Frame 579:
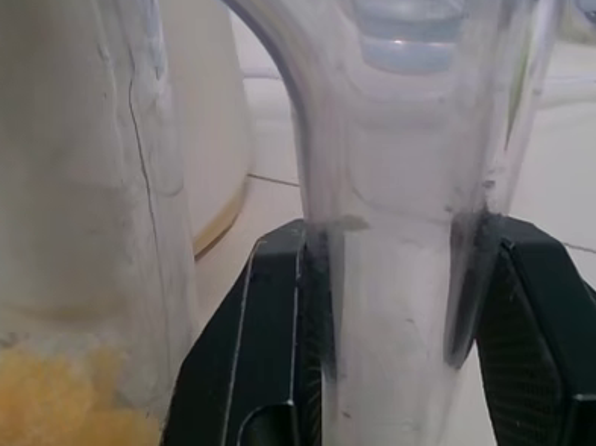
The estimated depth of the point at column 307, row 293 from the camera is 7.7 centimetres.
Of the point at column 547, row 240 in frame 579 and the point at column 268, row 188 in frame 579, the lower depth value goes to the point at column 547, row 240 in frame 579.
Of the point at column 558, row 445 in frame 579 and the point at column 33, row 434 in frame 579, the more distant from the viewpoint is the point at column 33, row 434 in frame 579.
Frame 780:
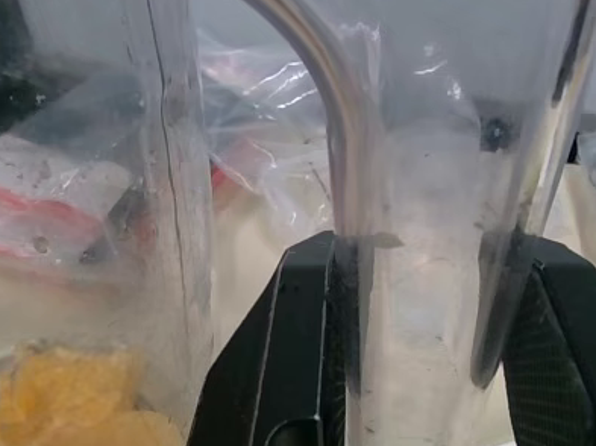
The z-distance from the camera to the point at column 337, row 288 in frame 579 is 7.8 centimetres.
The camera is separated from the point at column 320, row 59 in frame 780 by 6.9 centimetres.
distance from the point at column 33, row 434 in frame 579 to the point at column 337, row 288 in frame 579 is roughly 10.3 centimetres
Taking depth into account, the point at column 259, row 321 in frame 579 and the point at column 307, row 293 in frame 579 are 1.0 centimetres apart.
